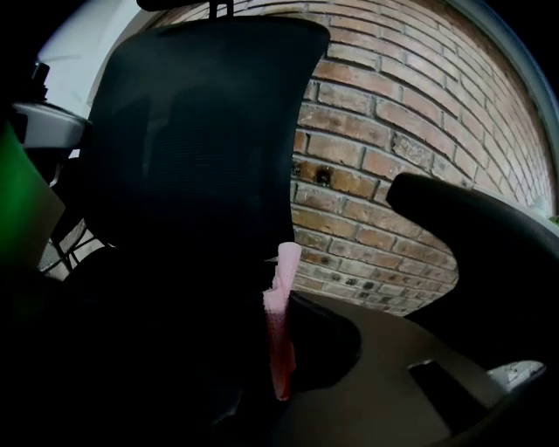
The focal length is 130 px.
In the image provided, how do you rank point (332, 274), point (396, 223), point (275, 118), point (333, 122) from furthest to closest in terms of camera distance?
point (332, 274) → point (396, 223) → point (333, 122) → point (275, 118)

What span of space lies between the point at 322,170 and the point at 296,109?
15.3cm

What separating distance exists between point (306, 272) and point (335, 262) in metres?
0.111

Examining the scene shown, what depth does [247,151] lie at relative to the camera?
0.171 metres

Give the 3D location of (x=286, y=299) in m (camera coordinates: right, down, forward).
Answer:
(0.003, 0.060, 0.095)

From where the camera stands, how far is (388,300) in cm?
40.2

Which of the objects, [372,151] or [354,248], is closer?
[372,151]

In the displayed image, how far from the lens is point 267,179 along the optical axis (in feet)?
0.605

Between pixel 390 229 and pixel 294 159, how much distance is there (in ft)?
1.016

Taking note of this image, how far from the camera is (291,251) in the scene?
0.372ft

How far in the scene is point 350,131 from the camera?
229 mm

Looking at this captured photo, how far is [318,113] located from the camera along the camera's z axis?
9.04 inches

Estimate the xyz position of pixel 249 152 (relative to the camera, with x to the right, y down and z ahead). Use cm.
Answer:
(-4.6, -10.1, 17.1)

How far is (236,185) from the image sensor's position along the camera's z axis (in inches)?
7.27

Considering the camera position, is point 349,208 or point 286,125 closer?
point 286,125

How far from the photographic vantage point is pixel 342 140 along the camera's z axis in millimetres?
242

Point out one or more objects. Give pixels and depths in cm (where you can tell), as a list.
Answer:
- backrest [192,140]
- cloth [279,332]: 9.1 cm

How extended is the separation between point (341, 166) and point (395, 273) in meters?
0.393
